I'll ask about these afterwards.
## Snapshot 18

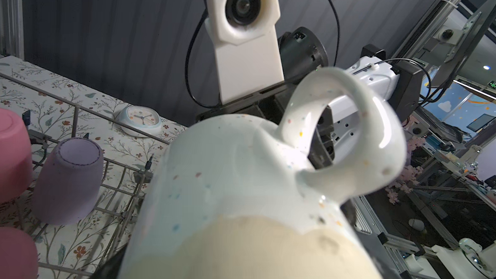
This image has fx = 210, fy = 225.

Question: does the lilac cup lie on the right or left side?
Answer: Left.

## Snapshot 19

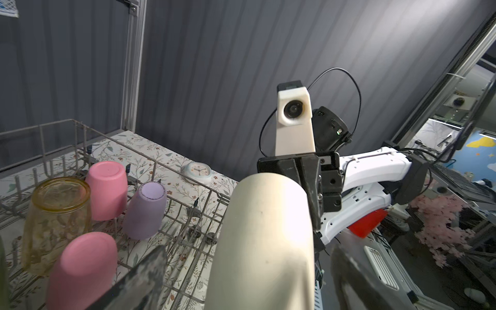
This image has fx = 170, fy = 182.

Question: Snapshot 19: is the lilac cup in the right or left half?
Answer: Left.

